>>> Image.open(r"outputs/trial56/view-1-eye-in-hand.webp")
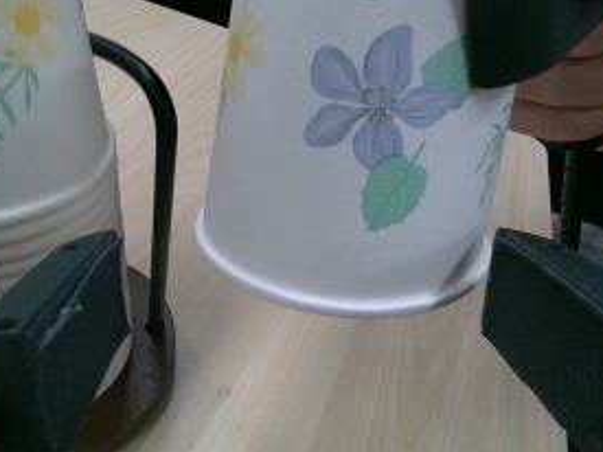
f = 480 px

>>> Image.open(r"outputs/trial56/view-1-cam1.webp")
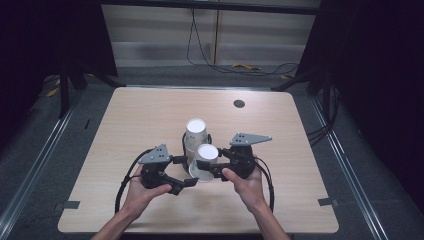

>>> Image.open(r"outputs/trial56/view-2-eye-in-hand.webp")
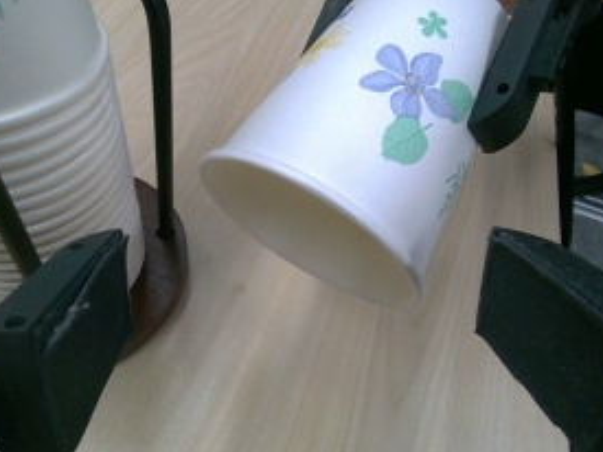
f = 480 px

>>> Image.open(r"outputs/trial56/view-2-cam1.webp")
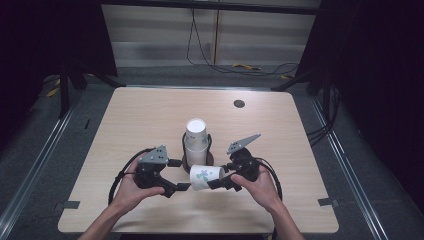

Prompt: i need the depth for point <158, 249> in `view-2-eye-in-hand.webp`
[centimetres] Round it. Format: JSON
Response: {"answer_cm": 21}

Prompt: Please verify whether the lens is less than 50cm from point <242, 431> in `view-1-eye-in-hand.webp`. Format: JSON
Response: {"answer": true}

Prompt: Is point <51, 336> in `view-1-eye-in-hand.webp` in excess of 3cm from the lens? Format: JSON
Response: {"answer": true}

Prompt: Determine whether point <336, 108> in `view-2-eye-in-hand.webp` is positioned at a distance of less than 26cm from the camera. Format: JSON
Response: {"answer": true}

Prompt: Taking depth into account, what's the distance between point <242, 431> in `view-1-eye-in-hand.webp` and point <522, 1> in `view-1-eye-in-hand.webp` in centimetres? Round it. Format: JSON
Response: {"answer_cm": 18}

